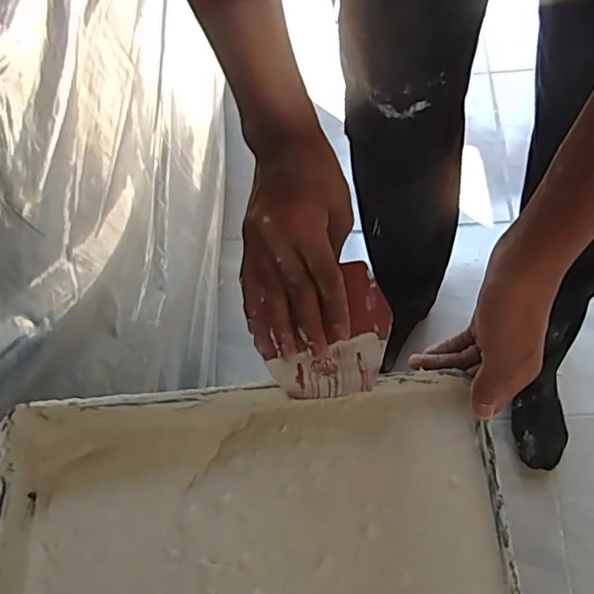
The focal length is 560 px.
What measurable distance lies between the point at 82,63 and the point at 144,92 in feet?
0.56

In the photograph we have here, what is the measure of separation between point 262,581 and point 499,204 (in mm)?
915

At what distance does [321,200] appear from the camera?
1.305 ft

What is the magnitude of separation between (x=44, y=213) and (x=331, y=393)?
30.3cm

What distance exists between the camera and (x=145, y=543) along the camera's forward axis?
39.9 centimetres

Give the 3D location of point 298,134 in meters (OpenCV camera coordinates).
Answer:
(0.004, -0.107, 0.407)

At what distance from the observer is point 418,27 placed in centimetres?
54.8

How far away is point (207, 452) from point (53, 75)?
38.9 cm

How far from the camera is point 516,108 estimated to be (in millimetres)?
1193

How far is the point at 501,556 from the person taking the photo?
0.34 m

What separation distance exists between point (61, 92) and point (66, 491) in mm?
380

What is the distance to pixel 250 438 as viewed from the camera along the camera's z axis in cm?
42.6

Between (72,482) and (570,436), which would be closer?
(72,482)

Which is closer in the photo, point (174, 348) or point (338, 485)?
point (338, 485)

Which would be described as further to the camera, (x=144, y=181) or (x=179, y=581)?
(x=144, y=181)

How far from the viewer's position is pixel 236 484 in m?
0.41

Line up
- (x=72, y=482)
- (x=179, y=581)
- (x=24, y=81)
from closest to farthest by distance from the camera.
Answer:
(x=179, y=581)
(x=72, y=482)
(x=24, y=81)

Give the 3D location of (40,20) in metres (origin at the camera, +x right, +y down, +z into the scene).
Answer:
(-0.223, -0.239, 0.578)

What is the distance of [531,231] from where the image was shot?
0.35 meters

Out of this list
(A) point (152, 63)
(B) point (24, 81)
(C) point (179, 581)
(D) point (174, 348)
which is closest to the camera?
(C) point (179, 581)

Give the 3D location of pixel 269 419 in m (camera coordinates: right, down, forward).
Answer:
(-0.019, 0.097, 0.429)

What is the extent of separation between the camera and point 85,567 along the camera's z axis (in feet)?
1.31

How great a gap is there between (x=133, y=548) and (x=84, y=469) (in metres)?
0.08
